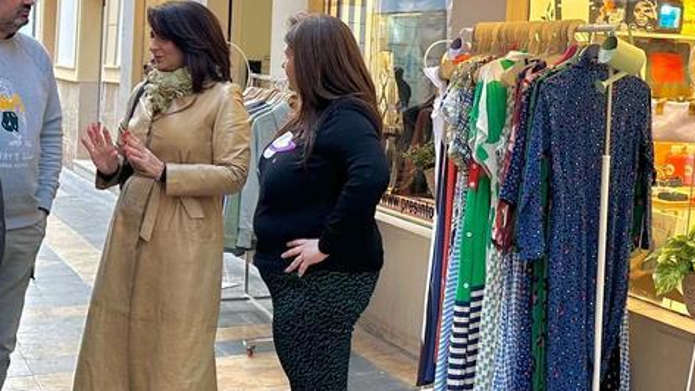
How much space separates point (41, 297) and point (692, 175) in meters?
4.39

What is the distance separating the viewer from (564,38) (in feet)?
12.5

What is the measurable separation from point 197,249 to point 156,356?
377mm

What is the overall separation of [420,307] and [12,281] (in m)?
2.60

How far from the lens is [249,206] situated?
5721mm

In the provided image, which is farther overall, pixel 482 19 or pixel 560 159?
pixel 482 19

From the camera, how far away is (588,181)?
3699 millimetres

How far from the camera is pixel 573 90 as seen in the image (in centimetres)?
363

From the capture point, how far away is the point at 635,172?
3.81m

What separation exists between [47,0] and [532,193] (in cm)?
1883

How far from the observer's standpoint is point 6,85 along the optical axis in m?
3.72

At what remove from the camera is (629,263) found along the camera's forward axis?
3889 mm

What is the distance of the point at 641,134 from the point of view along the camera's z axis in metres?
3.79

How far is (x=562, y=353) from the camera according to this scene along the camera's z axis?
370cm

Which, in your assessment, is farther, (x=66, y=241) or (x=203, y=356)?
(x=66, y=241)

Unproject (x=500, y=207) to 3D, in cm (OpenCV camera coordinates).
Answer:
(55, 4, 378)

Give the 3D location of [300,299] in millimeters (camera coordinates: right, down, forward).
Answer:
(-144, 317, 3260)

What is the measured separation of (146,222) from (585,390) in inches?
64.4

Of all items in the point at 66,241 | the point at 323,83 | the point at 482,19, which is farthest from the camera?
the point at 66,241

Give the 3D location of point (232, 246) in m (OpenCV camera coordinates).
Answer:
(-0.62, 0.27, 5.78)

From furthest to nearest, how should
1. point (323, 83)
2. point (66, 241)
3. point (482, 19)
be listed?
point (66, 241) → point (482, 19) → point (323, 83)

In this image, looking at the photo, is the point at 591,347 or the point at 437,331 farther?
the point at 437,331

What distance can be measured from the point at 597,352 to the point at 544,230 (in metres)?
0.46
